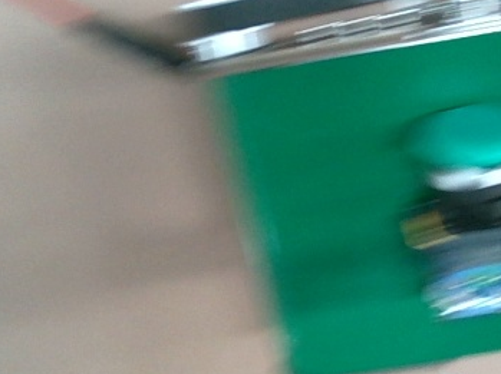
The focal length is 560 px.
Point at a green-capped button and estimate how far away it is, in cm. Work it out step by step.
Position in the image: (484, 135)
Endpoints: (479, 105), (481, 166)
Apparent span = sqrt((481 - 479)^2 + (166 - 105)^2) = 61 px
Real span ≈ 2.3 cm
Depth = focal length * real span / apparent span = 560 * 2.3 / 61 = 21.1 cm
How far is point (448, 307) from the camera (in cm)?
24.0
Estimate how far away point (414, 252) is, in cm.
23.4
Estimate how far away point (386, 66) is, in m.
0.201
